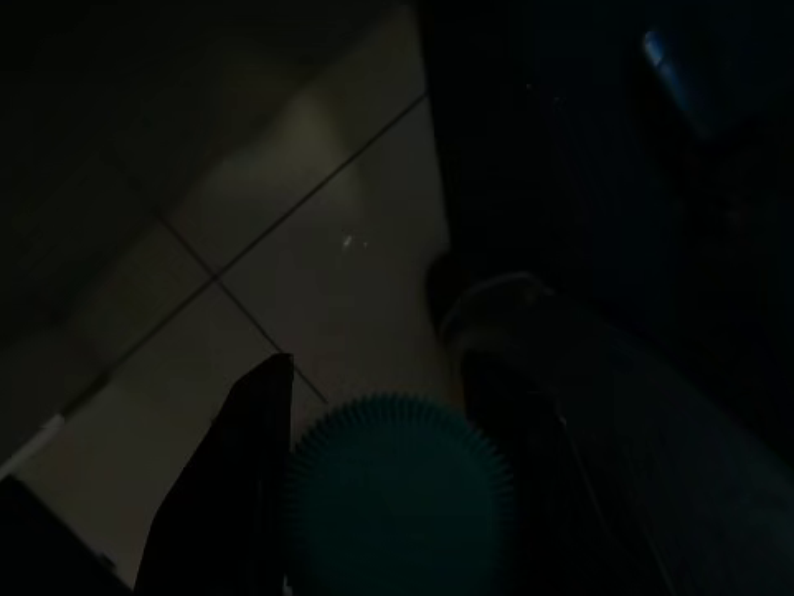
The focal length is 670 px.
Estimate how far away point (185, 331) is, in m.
0.647
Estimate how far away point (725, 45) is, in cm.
55.1
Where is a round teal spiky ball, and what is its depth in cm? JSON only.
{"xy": [398, 514], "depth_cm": 7.7}
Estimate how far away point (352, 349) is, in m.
0.644
